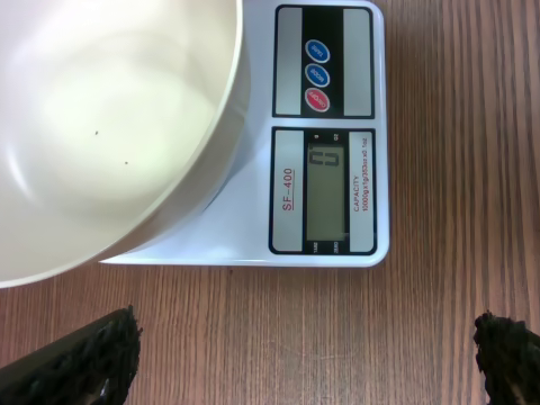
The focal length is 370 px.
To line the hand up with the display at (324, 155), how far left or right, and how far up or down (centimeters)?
Right 0.5 cm, then up 0.9 cm.
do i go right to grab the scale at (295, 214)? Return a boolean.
False
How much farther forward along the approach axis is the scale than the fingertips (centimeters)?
Approx. 9.8 cm.
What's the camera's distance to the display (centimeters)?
Approx. 19.5 cm.
